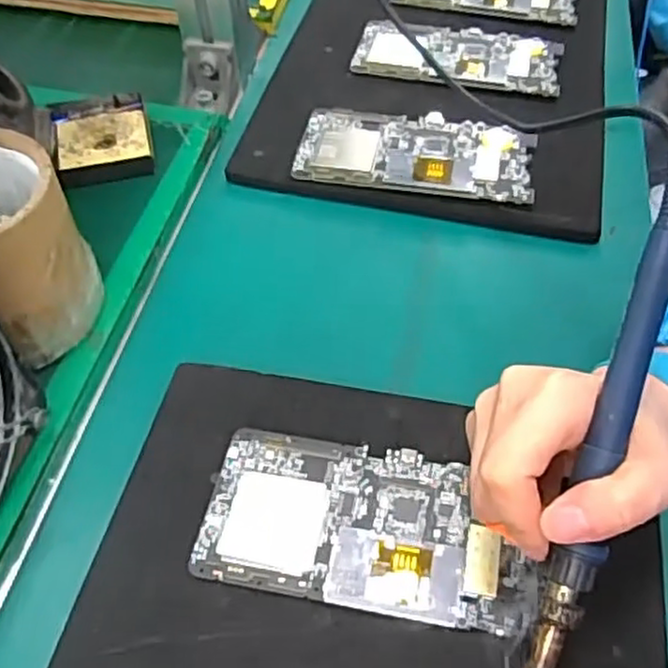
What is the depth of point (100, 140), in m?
0.449
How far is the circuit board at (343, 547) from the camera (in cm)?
31.2
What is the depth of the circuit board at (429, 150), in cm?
46.5
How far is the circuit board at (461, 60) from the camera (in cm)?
53.6
